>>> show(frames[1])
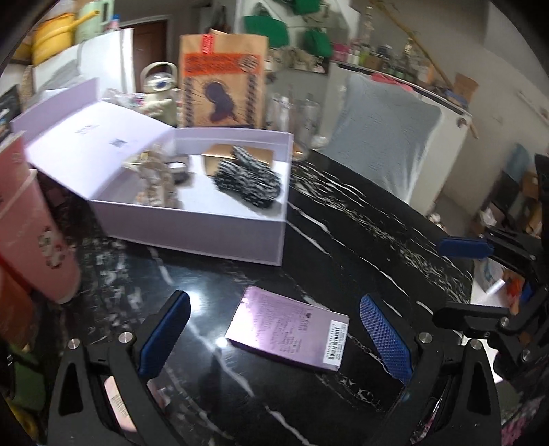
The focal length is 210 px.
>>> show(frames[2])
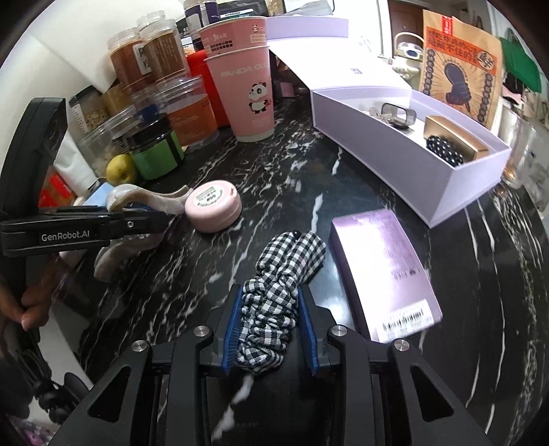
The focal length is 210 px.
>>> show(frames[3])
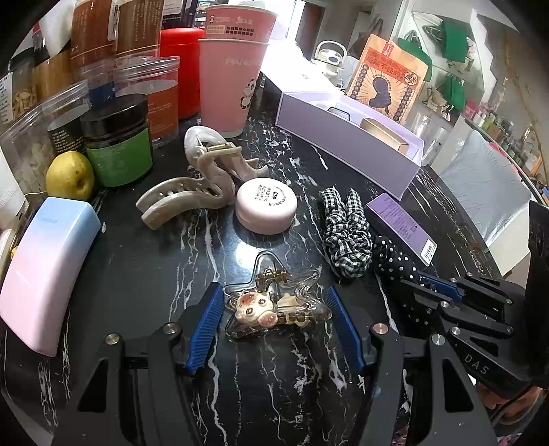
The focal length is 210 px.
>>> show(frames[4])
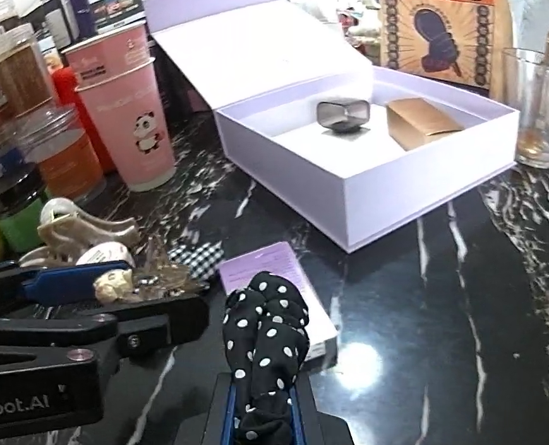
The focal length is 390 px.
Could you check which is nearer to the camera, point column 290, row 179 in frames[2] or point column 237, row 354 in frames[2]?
point column 237, row 354 in frames[2]
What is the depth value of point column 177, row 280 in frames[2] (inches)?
6.0 in
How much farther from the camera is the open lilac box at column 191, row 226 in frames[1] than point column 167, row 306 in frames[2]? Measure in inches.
1.8 in
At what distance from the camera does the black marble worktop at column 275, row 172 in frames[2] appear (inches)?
8.7 in
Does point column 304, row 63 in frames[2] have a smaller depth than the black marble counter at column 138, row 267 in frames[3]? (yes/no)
no
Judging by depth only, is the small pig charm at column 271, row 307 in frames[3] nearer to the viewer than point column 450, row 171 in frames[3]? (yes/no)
yes
